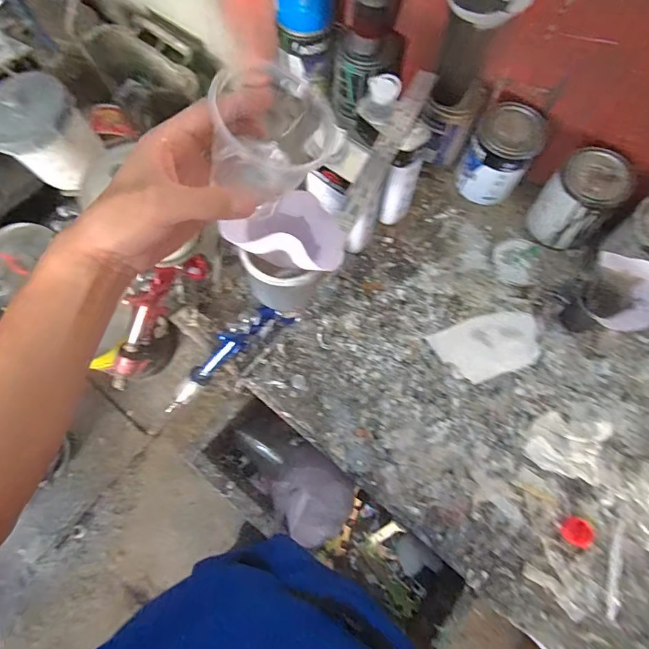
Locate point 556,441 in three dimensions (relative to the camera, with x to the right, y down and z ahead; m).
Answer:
(0.334, 0.168, 0.594)

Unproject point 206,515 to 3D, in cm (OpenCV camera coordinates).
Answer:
(-39.9, 64.5, 139.2)

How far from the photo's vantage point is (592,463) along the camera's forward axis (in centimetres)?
59.0

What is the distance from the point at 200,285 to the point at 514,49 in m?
0.623

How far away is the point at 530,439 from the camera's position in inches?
23.62

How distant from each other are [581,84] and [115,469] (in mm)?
1588

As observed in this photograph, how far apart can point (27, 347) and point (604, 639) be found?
0.739m

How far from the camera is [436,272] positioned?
2.338ft

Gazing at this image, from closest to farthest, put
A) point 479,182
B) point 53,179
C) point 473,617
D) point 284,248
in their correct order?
point 284,248 → point 53,179 → point 479,182 → point 473,617

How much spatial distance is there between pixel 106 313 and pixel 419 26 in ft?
2.388

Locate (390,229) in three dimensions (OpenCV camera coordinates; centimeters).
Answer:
(11.9, -17.3, 74.6)

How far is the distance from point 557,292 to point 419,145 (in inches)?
13.81

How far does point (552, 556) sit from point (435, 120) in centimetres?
68.2

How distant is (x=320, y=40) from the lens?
2.463ft

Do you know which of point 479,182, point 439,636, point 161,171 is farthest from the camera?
point 479,182

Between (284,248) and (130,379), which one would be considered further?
(130,379)

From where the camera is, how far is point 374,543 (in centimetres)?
76.4

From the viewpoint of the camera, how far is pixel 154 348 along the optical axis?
4.519 feet

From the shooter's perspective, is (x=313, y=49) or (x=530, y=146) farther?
(x=313, y=49)

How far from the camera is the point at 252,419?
798 mm

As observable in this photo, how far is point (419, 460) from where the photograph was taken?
60.5cm

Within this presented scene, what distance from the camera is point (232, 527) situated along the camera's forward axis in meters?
1.382

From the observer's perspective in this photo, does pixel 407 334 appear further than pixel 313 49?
No
